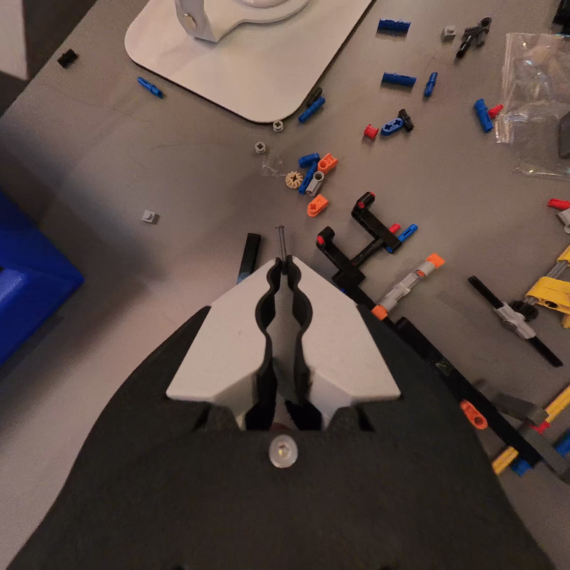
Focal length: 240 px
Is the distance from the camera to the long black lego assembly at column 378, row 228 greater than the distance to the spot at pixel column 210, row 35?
No.
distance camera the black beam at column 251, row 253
~16.0 centimeters.
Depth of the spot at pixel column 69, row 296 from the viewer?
~16.8 centimeters.
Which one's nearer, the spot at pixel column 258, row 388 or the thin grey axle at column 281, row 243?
The spot at pixel column 258, row 388.
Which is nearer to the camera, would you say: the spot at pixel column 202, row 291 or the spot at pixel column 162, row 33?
The spot at pixel column 202, row 291.
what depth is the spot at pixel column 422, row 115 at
~17.6 centimeters.
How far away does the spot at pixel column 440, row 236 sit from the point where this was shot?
~16.1 centimeters.
